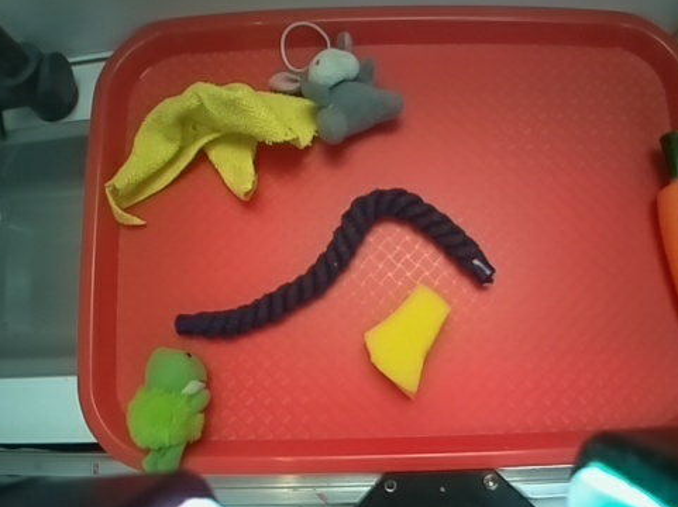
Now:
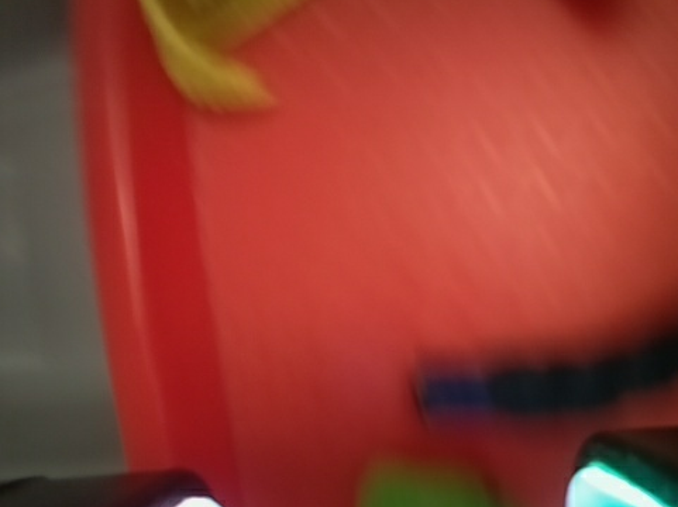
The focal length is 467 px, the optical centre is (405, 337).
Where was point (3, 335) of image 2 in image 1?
[6, 323]
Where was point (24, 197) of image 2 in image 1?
[27, 266]
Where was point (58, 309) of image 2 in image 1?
[35, 312]
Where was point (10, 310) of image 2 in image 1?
[12, 312]
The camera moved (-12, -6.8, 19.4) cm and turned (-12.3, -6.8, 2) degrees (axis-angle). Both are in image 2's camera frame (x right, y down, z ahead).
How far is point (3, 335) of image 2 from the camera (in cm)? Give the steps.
Match in image 1: (6, 323)
Lens distortion: too large to triangulate
Depth by eye: about 13.6 cm
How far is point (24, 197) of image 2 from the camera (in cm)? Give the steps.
Match in image 1: (27, 266)
Lens distortion: too large to triangulate
Depth by eye: about 12.8 cm
